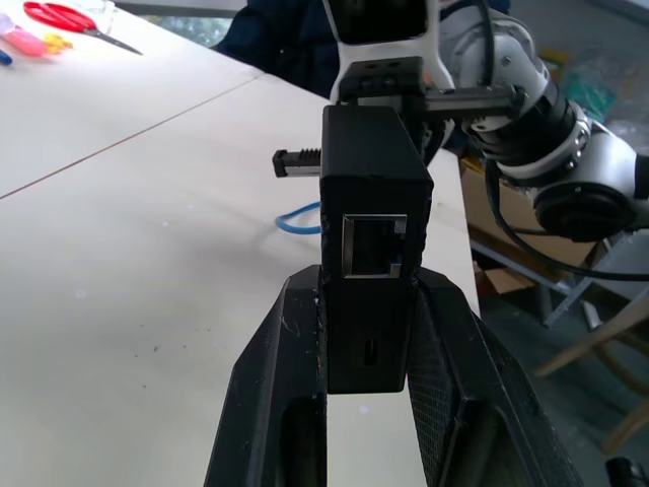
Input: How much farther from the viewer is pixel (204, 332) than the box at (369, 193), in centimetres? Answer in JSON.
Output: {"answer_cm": 16.8}
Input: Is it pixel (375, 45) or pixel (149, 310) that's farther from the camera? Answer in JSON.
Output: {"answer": "pixel (149, 310)"}
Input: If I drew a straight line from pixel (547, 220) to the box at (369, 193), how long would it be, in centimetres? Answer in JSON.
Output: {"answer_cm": 26.8}
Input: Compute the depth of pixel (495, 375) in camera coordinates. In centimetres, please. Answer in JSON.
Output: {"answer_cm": 6.2}
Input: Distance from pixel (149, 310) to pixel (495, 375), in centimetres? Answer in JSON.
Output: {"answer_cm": 22.4}
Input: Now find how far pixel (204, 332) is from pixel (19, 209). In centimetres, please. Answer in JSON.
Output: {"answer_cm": 15.3}
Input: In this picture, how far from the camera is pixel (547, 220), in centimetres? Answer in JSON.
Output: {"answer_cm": 29.4}
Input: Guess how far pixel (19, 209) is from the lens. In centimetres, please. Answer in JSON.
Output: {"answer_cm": 26.6}
